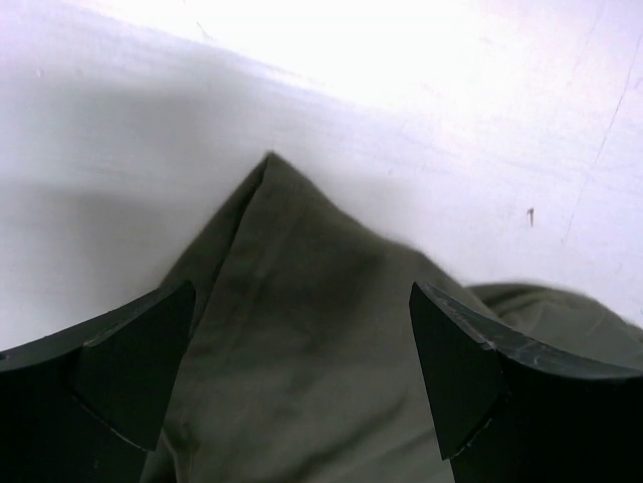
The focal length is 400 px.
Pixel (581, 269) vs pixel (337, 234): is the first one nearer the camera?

no

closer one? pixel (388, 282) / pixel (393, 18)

pixel (393, 18)

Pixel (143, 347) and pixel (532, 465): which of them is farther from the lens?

pixel (143, 347)

